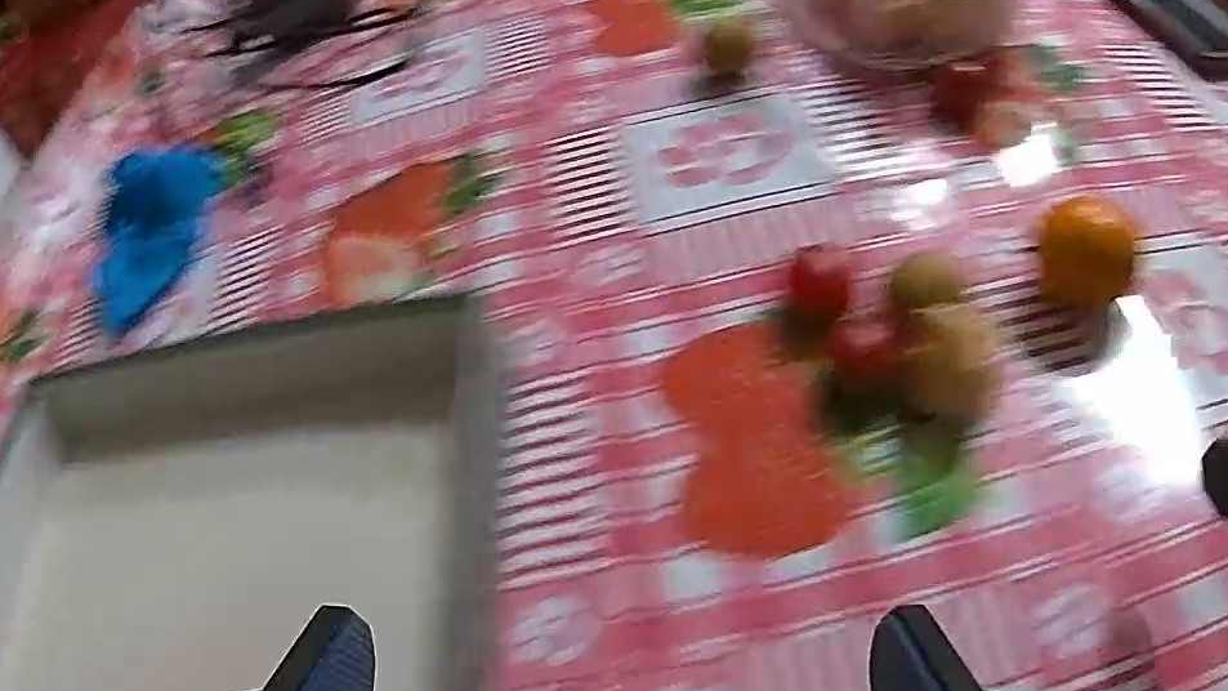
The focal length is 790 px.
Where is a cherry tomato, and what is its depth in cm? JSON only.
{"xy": [821, 280], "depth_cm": 21.3}
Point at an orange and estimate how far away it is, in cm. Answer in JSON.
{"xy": [1086, 239], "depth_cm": 18.8}
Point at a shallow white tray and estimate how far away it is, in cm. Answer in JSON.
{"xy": [177, 500], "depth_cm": 23.6}
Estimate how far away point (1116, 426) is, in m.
0.186
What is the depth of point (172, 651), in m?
0.204
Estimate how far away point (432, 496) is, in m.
0.216
